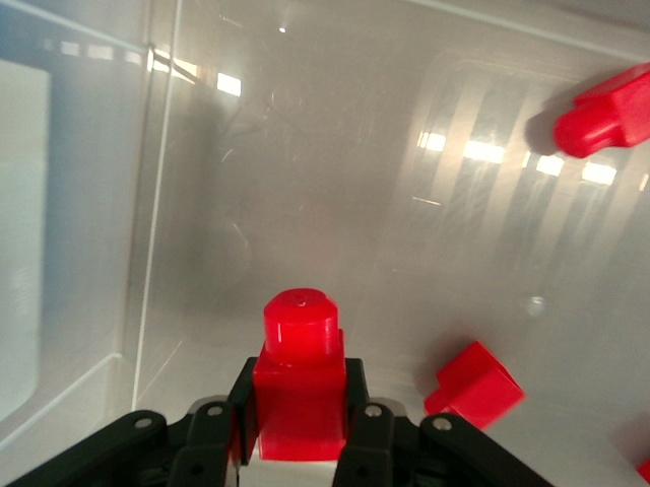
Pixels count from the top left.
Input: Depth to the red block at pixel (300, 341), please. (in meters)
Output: 0.131 m
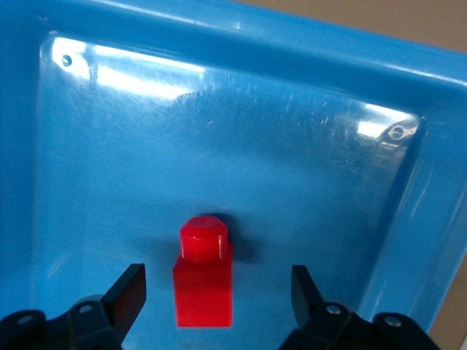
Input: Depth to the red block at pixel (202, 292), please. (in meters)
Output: 0.146 m
